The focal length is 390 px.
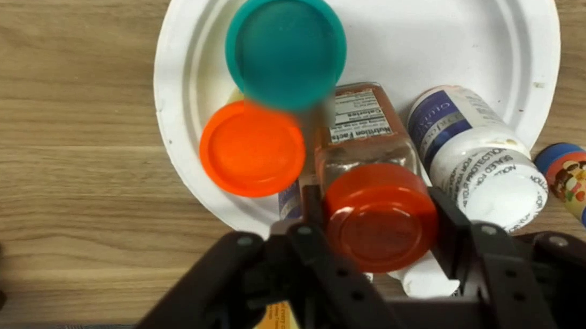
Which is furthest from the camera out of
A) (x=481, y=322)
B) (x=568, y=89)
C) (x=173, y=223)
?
(x=173, y=223)

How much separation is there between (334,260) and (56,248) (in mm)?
262

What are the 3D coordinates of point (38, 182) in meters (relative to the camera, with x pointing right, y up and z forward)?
(-0.165, -0.011, 0.258)

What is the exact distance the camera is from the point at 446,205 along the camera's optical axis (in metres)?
0.14

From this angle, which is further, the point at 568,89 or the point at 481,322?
the point at 568,89

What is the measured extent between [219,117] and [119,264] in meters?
0.18

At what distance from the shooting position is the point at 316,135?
191mm

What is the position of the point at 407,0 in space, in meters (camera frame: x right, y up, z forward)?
(0.060, 0.086, 0.203)

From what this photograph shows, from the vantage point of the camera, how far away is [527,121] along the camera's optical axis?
22.2 cm

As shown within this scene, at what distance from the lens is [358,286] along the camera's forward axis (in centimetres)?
9.2

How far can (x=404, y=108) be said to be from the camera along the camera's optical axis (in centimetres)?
23.6

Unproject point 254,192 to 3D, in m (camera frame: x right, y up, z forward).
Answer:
(-0.019, -0.014, 0.199)

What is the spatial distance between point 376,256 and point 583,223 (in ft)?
0.49

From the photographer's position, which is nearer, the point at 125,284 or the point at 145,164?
the point at 145,164

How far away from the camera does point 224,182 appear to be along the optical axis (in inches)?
7.68

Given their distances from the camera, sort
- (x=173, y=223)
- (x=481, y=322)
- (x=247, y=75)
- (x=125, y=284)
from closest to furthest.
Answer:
1. (x=481, y=322)
2. (x=247, y=75)
3. (x=173, y=223)
4. (x=125, y=284)

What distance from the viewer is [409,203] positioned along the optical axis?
0.465ft

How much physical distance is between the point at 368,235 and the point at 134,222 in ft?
0.63

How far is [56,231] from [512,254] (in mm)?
285

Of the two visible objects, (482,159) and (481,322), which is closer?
(481,322)

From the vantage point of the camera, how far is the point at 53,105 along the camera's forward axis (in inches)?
9.09

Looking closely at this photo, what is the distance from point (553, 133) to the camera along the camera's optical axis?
24.9cm

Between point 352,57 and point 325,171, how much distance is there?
85 mm
